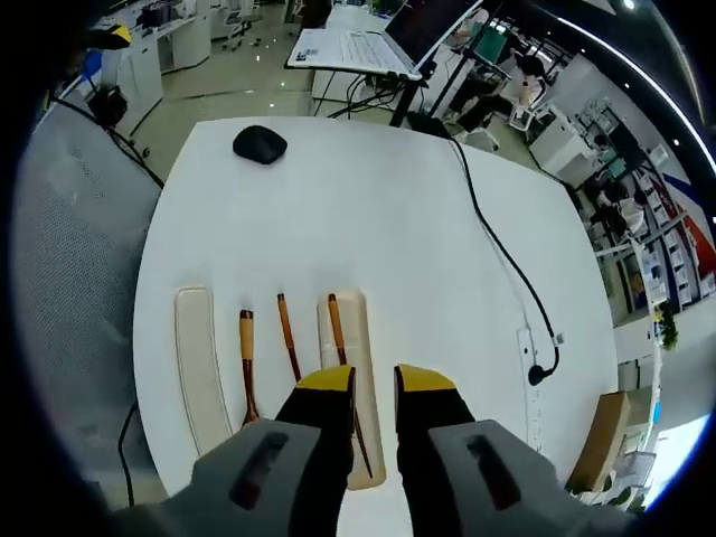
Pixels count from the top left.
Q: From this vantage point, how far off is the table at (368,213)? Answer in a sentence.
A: From where the picture was taken, the table at (368,213) is about 34.4 centimetres away.
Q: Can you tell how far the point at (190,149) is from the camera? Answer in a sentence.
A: The estimated depth of the point at (190,149) from the camera is 30.6 centimetres.
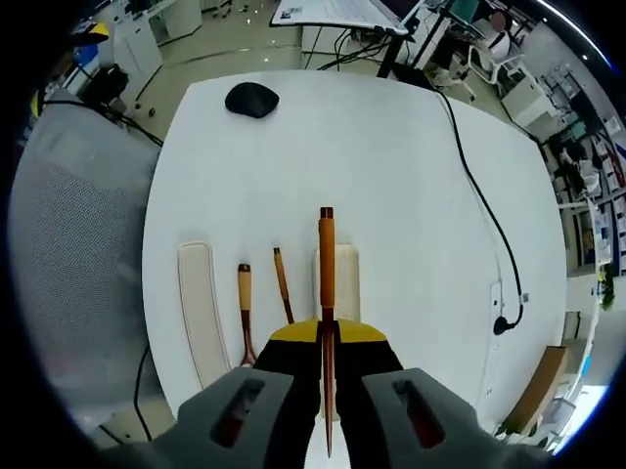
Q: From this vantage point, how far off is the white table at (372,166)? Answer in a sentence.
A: From where the picture was taken, the white table at (372,166) is about 29.4 centimetres away.
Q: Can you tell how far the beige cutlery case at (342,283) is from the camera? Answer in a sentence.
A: The estimated depth of the beige cutlery case at (342,283) from the camera is 24.4 centimetres.
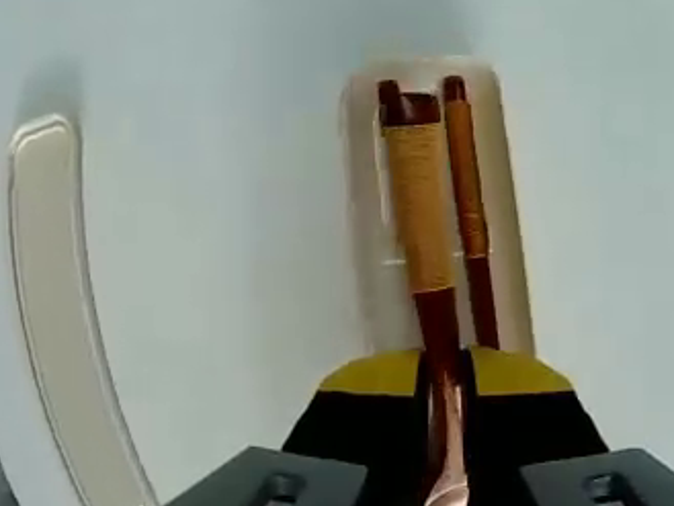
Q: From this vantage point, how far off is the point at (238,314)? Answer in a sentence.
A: From where the picture was taken, the point at (238,314) is about 16.0 centimetres away.
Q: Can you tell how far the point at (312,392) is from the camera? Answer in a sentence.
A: The estimated depth of the point at (312,392) from the camera is 15.6 centimetres.
